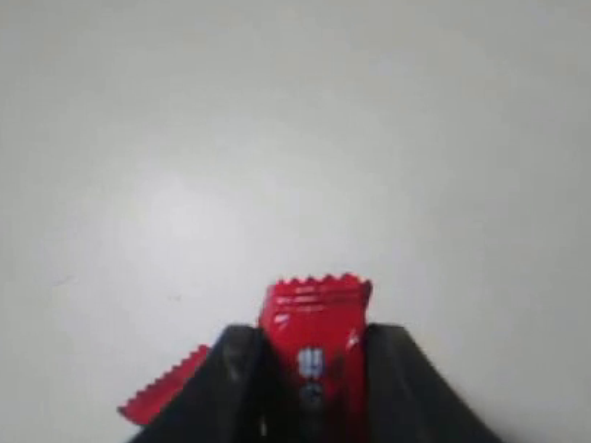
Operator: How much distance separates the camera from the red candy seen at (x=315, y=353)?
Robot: around 10.9 centimetres
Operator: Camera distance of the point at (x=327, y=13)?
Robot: around 31.1 centimetres
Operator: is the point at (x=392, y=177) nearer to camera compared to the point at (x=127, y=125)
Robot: yes
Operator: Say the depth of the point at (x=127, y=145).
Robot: around 32.3 centimetres
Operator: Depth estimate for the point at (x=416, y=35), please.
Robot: around 28.8 centimetres
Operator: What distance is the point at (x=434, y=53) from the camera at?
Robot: around 28.1 centimetres
